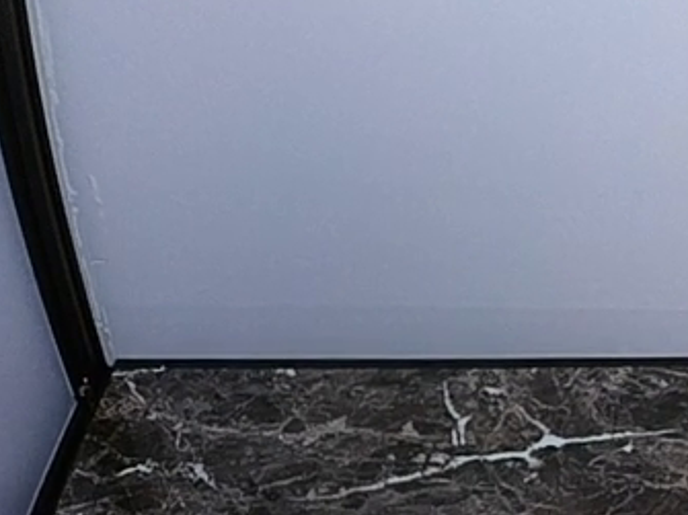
The depth of pixel (239, 353) is 607 millimeters.
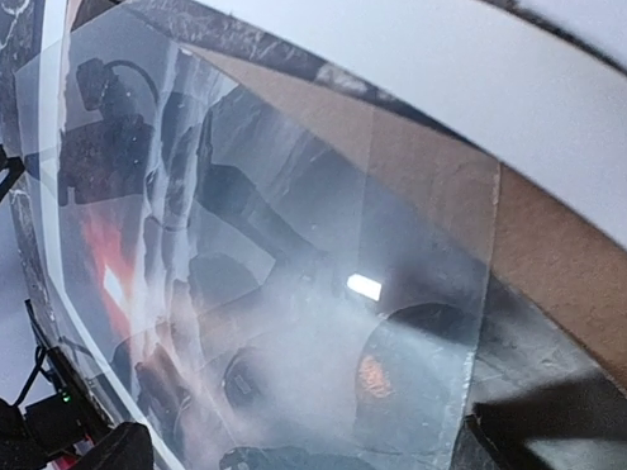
The depth of pixel (218, 422) is 181 millimeters.
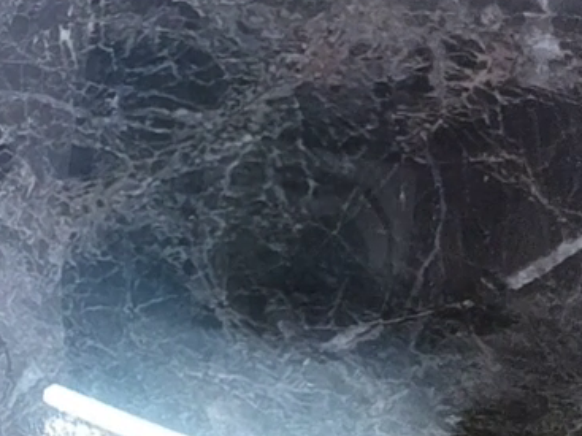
The depth of pixel (416, 216) is 104 millimeters.
